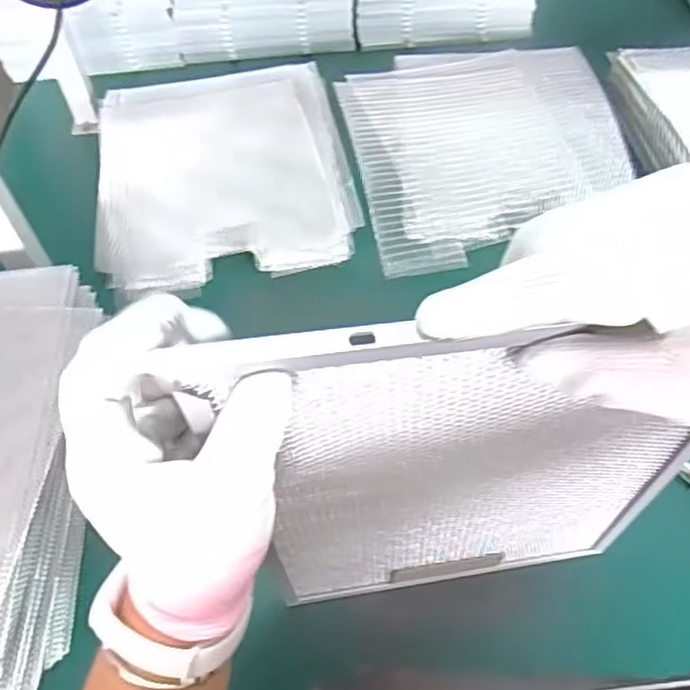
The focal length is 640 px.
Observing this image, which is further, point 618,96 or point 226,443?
point 618,96

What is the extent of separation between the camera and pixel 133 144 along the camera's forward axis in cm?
76.2

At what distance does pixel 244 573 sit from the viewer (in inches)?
10.39

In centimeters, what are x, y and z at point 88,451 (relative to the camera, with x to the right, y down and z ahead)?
(-9.3, 3.8, 23.2)

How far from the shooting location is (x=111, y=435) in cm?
23.0

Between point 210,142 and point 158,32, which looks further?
point 158,32

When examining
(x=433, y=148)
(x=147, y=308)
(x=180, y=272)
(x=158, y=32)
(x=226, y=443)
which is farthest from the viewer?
(x=158, y=32)

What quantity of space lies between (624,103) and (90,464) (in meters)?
0.80

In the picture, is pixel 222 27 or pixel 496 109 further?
pixel 222 27

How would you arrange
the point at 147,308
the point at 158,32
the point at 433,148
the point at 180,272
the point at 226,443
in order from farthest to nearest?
1. the point at 158,32
2. the point at 433,148
3. the point at 180,272
4. the point at 226,443
5. the point at 147,308

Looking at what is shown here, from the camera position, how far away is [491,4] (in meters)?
0.91

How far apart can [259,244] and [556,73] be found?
17.81 inches

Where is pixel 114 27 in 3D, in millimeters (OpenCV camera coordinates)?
(-318, -438, 886)

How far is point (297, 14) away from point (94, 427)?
2.739 feet

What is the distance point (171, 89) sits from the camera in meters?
0.85

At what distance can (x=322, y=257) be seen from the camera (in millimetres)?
701

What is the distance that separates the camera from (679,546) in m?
0.55

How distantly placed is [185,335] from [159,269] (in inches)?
18.41

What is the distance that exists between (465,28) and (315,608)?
81.0 centimetres

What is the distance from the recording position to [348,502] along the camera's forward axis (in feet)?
1.19

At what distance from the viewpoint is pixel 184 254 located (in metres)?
0.69

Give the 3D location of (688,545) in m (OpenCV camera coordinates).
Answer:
(0.294, 0.172, 0.550)
